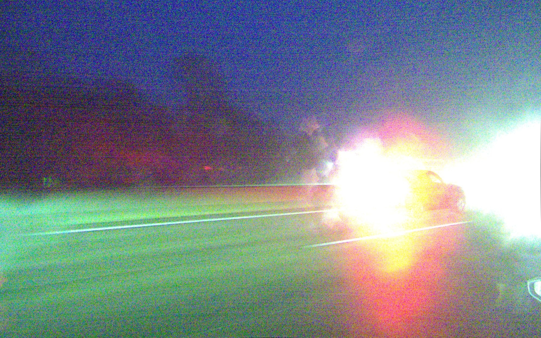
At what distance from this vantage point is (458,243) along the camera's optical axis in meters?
6.01

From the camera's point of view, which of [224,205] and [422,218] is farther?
[224,205]

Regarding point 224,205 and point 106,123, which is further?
point 106,123

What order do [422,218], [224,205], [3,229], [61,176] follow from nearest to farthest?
[3,229] → [422,218] → [224,205] → [61,176]

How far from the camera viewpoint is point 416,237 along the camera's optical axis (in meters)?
6.49

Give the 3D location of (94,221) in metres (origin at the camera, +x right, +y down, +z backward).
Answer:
(-5.17, 1.40, -8.07)

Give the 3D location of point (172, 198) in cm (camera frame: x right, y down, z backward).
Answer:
(-342, 90, -944)

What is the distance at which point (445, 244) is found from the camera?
19.5ft

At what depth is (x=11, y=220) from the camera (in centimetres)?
724

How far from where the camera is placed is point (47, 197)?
25.4 ft

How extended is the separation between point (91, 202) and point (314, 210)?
7411 mm

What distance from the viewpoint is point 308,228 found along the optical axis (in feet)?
24.0

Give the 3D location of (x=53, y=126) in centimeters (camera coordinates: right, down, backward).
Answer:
(-2540, -494, -3213)

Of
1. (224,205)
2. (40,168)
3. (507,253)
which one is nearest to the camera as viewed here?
(507,253)

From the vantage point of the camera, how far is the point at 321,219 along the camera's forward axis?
864 centimetres

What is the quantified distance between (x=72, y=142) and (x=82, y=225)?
2957 centimetres

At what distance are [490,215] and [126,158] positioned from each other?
36.4m

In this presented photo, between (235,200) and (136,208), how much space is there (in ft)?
11.1

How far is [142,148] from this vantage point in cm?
3692

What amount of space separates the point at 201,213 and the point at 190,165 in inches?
1231

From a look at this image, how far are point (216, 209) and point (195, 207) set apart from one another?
0.74m

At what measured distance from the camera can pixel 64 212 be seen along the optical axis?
7.90 meters

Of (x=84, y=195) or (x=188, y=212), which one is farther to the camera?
(x=188, y=212)
